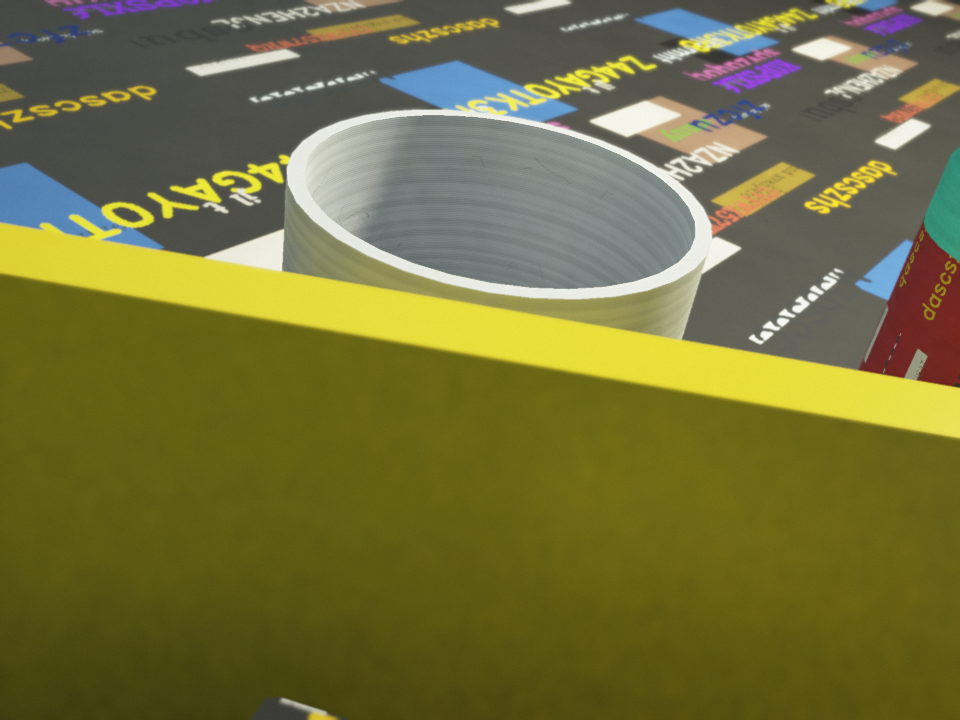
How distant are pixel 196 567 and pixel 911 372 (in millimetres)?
174

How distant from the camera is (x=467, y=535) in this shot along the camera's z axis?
0.12 m

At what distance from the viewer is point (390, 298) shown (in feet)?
0.39

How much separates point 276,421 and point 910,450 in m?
0.07

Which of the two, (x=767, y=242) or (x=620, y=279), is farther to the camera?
(x=767, y=242)

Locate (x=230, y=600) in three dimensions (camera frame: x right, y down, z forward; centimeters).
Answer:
(-3.3, 3.2, 13.4)

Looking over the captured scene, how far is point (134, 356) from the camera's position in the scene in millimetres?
114

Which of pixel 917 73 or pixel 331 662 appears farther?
pixel 917 73

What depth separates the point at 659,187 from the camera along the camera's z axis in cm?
20.5

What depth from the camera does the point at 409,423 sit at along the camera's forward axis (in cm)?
11.6

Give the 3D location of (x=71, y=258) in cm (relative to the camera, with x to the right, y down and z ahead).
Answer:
(-4.6, -1.1, 11.4)

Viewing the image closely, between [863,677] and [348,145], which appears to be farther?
[348,145]

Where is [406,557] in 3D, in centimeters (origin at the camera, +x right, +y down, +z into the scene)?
(-0.9, 2.5, 12.7)

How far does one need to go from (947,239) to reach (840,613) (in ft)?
0.42

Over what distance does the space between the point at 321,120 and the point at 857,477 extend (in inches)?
15.95

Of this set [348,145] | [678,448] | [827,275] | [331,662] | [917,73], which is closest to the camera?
[678,448]

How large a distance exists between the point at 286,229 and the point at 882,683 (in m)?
0.12

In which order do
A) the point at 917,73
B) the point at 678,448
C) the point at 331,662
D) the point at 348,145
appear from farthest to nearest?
the point at 917,73
the point at 348,145
the point at 331,662
the point at 678,448

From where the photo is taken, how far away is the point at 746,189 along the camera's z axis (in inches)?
19.25

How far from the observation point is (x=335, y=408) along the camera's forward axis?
11.6 centimetres

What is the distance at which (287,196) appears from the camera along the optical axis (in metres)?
0.18

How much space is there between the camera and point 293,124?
472 millimetres

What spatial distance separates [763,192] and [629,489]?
401 millimetres
